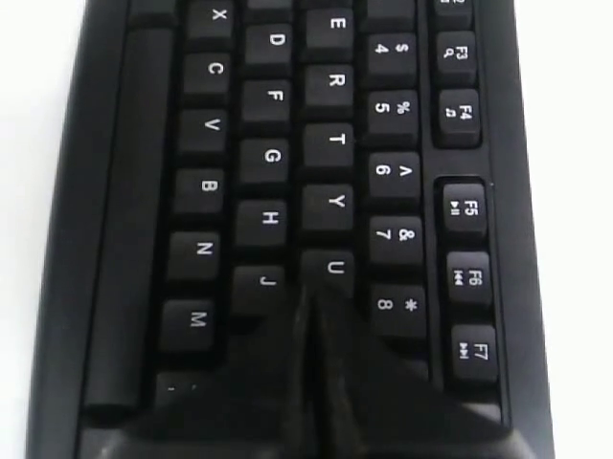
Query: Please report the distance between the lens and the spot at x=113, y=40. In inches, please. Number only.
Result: 6.2
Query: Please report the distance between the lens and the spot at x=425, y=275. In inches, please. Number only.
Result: 5.1
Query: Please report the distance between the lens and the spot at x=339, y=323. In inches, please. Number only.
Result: 3.7
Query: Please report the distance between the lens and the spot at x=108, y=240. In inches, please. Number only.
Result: 5.5
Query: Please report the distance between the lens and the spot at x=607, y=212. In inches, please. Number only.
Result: 6.0
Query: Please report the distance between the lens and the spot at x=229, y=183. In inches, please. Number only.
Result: 5.5
